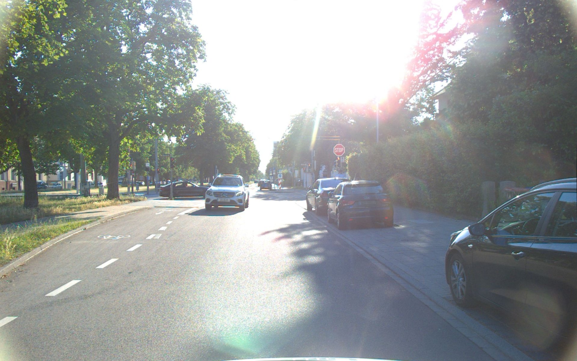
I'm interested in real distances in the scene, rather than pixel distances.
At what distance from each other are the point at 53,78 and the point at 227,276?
577 inches

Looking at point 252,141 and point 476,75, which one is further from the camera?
point 252,141

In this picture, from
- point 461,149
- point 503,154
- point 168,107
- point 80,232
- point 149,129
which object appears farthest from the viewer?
point 149,129

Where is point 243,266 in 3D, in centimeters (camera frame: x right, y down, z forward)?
(-88, 150, 863)

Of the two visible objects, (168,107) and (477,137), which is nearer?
(477,137)

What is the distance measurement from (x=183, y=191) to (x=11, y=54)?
31.3m

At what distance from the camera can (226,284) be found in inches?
281

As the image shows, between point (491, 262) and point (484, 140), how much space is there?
10.4 meters

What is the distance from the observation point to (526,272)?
442cm

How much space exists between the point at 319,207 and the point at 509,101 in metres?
8.68

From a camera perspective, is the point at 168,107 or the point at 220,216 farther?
the point at 168,107

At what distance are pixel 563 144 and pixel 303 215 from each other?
33.2 feet

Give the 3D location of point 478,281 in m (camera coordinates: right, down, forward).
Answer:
(2.07, 1.11, 5.42)

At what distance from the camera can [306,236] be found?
13123 mm

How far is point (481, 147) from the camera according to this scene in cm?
1465

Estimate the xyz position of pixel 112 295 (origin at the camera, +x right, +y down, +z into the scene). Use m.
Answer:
(-2.40, 1.50, 6.47)

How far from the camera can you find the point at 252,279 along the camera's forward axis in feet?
24.7

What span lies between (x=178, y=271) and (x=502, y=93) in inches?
577

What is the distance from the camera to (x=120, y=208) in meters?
23.0

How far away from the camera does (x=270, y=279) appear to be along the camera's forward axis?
744 centimetres

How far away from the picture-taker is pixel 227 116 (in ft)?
258

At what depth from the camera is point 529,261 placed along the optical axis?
430cm

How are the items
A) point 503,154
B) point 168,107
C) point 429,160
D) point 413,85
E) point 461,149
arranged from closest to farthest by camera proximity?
1. point 503,154
2. point 461,149
3. point 429,160
4. point 168,107
5. point 413,85
